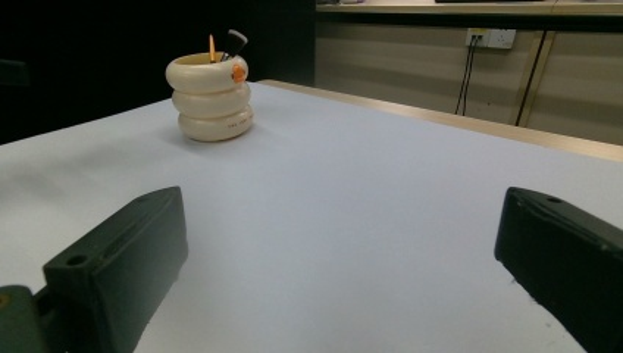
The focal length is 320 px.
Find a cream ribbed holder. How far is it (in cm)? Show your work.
Position in the image: (210, 97)
Edge pixels: (172, 101), (249, 92)
Apparent size = √((249 − 172)² + (101 − 92)²) = 78 px
Real size ≈ 9.8 cm
Depth = focal length × real size / apparent size = 320 × 9.8 / 78 = 40.2 cm
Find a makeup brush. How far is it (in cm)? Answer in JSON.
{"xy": [237, 40], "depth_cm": 41.8}
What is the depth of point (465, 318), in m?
0.190
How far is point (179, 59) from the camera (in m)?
0.418
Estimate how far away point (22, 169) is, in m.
0.381
